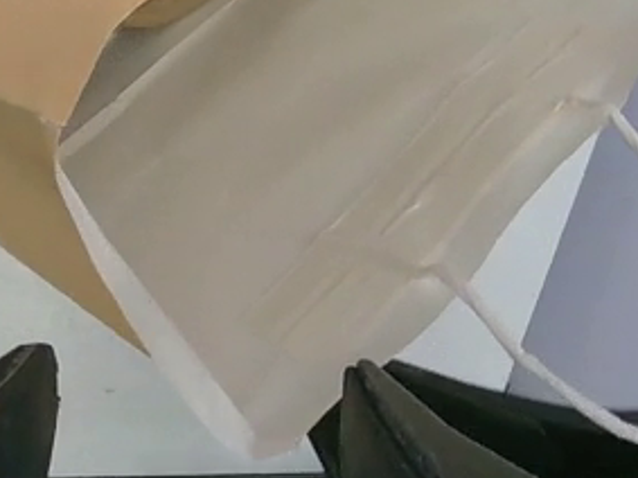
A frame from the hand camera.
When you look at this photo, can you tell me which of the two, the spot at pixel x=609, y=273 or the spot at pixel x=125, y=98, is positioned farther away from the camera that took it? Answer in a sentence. Checking the spot at pixel x=609, y=273 against the spot at pixel x=125, y=98, the farther from the camera turns out to be the spot at pixel x=609, y=273.
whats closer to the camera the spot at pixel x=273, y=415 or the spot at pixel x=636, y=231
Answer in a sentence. Of the spot at pixel x=273, y=415 and the spot at pixel x=636, y=231, the camera is closer to the spot at pixel x=273, y=415.
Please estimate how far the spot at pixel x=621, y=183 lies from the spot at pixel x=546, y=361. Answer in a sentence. distance from the spot at pixel x=621, y=183 to the spot at pixel x=546, y=361 is roughly 17.6 centimeters
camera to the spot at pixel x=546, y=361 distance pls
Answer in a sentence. As far as I can tell, the spot at pixel x=546, y=361 is 85.5 centimeters from the camera.
